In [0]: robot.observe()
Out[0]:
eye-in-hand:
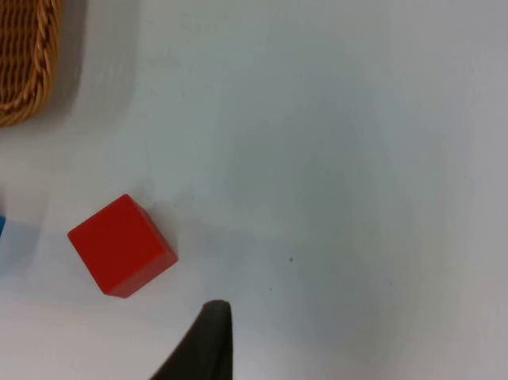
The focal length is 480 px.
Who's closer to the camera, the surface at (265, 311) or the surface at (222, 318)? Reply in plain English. Between the surface at (265, 311) and the surface at (222, 318), the one more in the foreground is the surface at (222, 318).
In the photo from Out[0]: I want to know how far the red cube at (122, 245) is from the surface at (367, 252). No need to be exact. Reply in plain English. The red cube at (122, 245) and the surface at (367, 252) sit about 18 centimeters from each other.
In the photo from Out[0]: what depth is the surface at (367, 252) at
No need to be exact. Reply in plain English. In camera coordinates, the surface at (367, 252) has a depth of 36 centimeters.
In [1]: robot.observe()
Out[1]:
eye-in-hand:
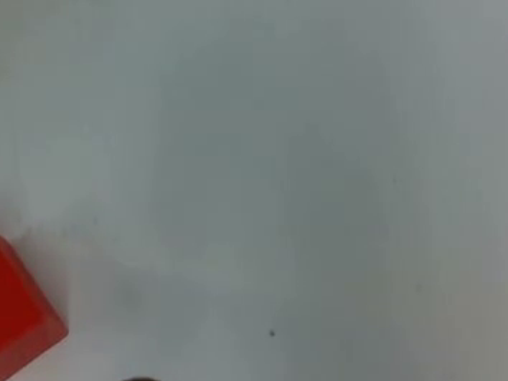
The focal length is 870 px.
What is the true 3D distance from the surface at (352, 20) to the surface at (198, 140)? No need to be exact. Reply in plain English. The Euclidean distance from the surface at (352, 20) to the surface at (198, 140) measures 9 centimeters.
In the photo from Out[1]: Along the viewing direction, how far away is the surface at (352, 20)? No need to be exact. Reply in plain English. The distance between the lens and the surface at (352, 20) is 41 centimeters.
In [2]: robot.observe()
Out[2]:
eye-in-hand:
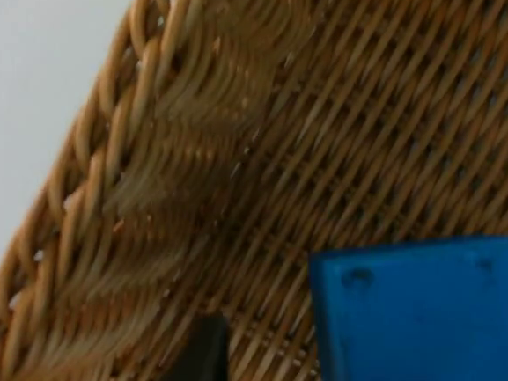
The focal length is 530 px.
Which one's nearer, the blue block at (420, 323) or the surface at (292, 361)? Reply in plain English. Out of the blue block at (420, 323) and the surface at (292, 361), closest to the camera is the blue block at (420, 323).
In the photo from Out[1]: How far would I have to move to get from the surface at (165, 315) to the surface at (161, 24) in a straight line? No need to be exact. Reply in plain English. The distance from the surface at (165, 315) to the surface at (161, 24) is 14 centimeters.
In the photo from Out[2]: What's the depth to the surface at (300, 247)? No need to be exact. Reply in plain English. The depth of the surface at (300, 247) is 17 centimeters.
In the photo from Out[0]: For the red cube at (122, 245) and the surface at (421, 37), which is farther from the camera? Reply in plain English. In terms of distance to the camera, between the red cube at (122, 245) and the surface at (421, 37) the larger belongs to the surface at (421, 37).
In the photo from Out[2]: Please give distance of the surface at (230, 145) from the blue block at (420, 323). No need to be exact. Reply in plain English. The 3D distance between the surface at (230, 145) and the blue block at (420, 323) comes to 8 centimeters.
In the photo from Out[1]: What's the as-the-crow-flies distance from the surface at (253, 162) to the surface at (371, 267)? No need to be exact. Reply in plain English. The direct distance between the surface at (253, 162) and the surface at (371, 267) works out to 7 centimeters.
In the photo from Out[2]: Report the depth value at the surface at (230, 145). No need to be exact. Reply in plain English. The surface at (230, 145) appears at a camera distance of 16 centimeters.
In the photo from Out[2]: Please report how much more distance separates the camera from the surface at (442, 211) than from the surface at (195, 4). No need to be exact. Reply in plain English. With the surface at (195, 4) set to zero depth, the surface at (442, 211) sits at 6 centimeters.
